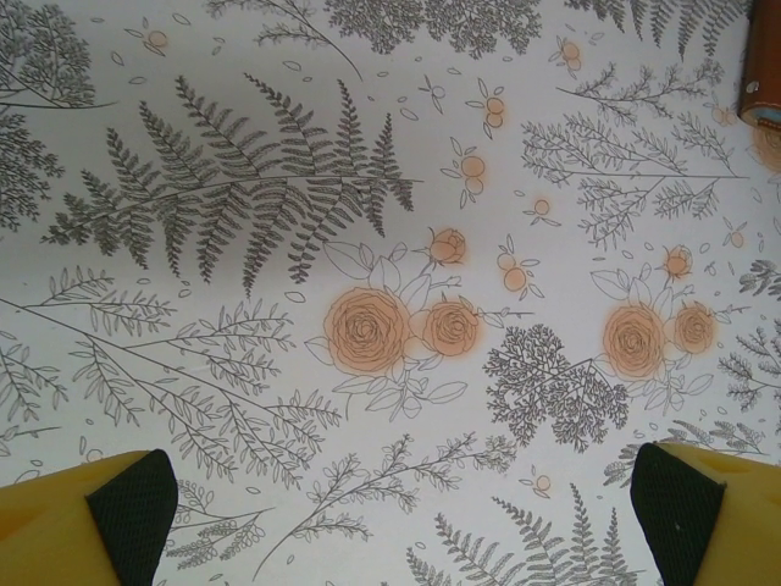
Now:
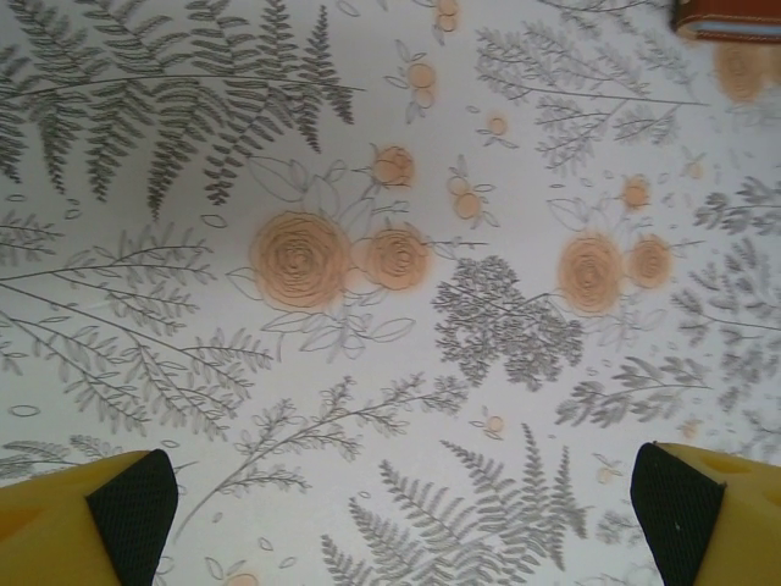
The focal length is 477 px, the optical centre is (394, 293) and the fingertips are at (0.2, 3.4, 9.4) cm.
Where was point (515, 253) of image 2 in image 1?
[560, 321]
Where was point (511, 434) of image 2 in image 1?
[560, 493]
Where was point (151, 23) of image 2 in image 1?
[251, 137]
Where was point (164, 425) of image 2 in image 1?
[248, 473]
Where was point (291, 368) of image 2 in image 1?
[357, 425]
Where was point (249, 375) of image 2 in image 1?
[321, 431]
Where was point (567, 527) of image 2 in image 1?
out of view
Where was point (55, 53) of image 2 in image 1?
[178, 166]
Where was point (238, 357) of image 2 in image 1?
[312, 414]
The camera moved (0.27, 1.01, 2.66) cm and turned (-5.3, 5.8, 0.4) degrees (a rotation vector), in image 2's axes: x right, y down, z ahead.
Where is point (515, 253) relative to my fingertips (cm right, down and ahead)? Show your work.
Same point in image 1: (560, 321)
Lens distortion: small
Without the rotation = (560, 321) rotated by (5.3, -5.8, -0.4) degrees = (507, 276)
Disparity in y = 276 - 253 = 23 px
Pixels from centre = 276 - 293 = -17 px
Depth = (focal length * move down - pixels from centre * move ahead) / disparity = (477 * 1.01 - (-17) * 2.66) / 23 = (481.77 - (-45.22)) / 23 = 526.99 / 23 = 22.9 cm
Right of the camera = (x - centre x) * depth / focal length = (515 - 394) * 22.9 / 477 = 5.8 cm
Down from the camera = (y - centre y) * depth / focal length = (253 - 293) * 22.9 / 477 = -1.9 cm
Offset = (right, down, depth) - fingertips = (5.8, -1.9, 22.9) - (0.2, 3.4, 9.4) = (5.6, -5.3, 13.5) cm
Would the fingertips close on that exact spot? no
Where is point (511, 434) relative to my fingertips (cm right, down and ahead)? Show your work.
Same point in image 1: (560, 493)
Lens distortion: small
Without the rotation = (560, 493) rotated by (5.3, -5.8, -0.4) degrees = (504, 437)
Disparity in x = 504 - 511 = -7 px, too small to triangulate
Depth by eye ~ 22.6 cm
Right of the camera = (x - centre x) * depth / focal length = (511 - 394) * 22.6 / 477 = 5.5 cm
Down from the camera = (y - centre y) * depth / focal length = (434 - 293) * 22.6 / 477 = 6.7 cm
Offset = (right, down, depth) - fingertips = (5.5, 6.7, 22.6) - (0.2, 3.4, 9.4) = (5.3, 3.3, 13.2) cm
Would the fingertips close on that exact spot? no
